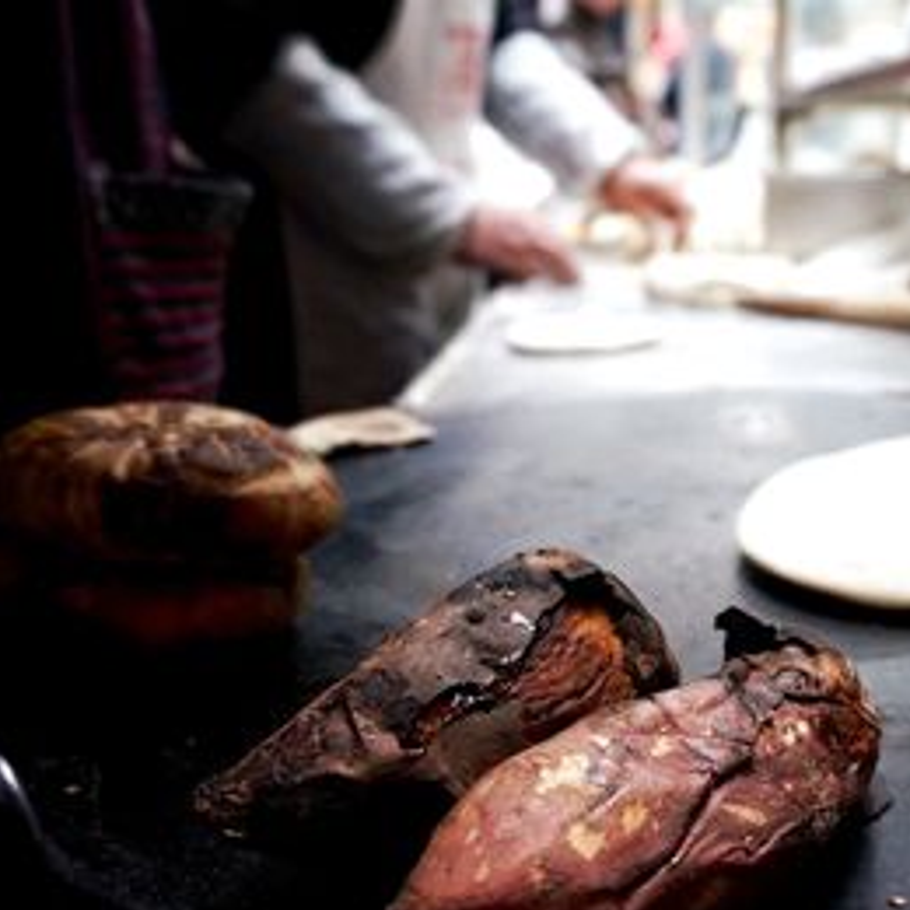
Depth of the roasted sweet potato at pixel 449,698 from the viewer? No need to be exact.
Answer: About 18 inches.
Any idea how far the charred sweet potato at pixel 652,806 is from the roasted sweet potato at pixel 449,698? No need to be exact.
Answer: About 3 inches.
How far back from the lens is the charred sweet potato at pixel 652,806? No need to be exact.
Answer: About 17 inches.
